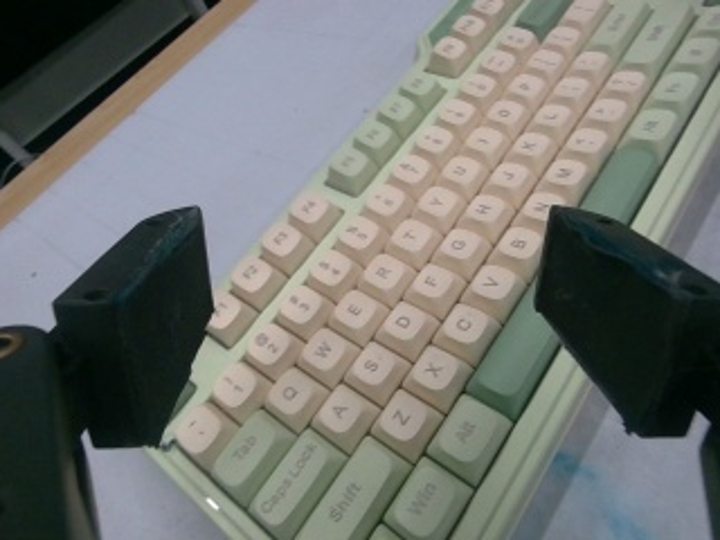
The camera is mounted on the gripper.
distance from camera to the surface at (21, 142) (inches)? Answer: About 54.9 in.
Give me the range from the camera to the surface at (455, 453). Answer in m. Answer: About 0.144 m.
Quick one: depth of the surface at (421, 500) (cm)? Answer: About 14.0 cm.
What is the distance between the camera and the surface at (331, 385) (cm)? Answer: About 17.1 cm.
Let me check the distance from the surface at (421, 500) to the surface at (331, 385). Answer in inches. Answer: About 1.9 in.
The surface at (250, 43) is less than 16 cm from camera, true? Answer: No.
